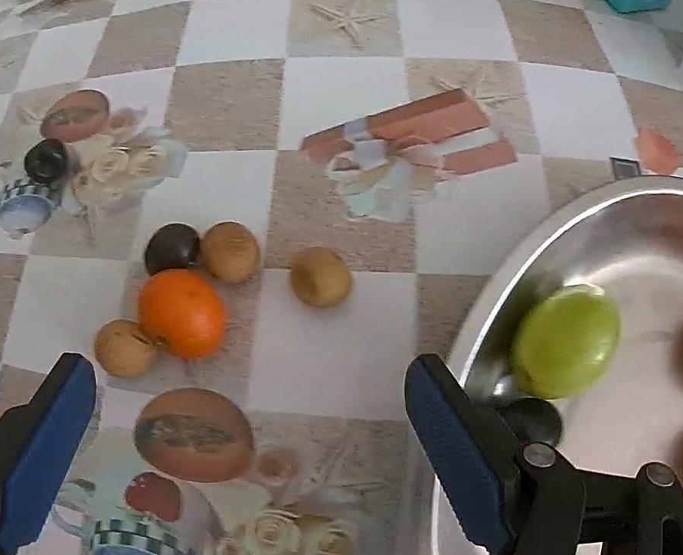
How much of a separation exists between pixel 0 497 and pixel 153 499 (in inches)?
5.20

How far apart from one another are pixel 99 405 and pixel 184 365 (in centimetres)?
4.6

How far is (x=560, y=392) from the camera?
0.157 m

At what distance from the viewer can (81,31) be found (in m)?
0.268

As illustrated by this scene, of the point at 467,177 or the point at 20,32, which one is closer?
the point at 467,177

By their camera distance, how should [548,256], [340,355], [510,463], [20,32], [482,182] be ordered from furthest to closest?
[20,32]
[482,182]
[340,355]
[548,256]
[510,463]

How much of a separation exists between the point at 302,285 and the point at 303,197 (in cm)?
5.2

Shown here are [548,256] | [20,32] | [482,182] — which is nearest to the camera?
[548,256]

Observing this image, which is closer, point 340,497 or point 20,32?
point 340,497

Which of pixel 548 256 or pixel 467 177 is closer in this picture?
pixel 548 256

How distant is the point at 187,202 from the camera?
21.9cm

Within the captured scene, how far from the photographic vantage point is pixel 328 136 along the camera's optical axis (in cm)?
22.5

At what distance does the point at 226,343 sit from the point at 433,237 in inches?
3.98

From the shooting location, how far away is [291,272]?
0.188 meters

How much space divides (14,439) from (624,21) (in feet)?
1.241

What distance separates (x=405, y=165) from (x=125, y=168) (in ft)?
0.479

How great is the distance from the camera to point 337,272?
7.15 inches

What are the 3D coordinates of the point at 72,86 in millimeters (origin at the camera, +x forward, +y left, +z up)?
(250, 172, 125)

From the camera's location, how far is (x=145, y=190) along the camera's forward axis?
0.729 feet

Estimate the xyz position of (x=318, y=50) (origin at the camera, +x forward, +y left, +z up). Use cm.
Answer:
(24.3, 0.9, 12.7)

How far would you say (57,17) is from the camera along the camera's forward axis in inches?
10.85

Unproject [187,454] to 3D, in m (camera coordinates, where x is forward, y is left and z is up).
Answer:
(0.180, 0.062, -0.076)

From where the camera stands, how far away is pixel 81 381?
97mm
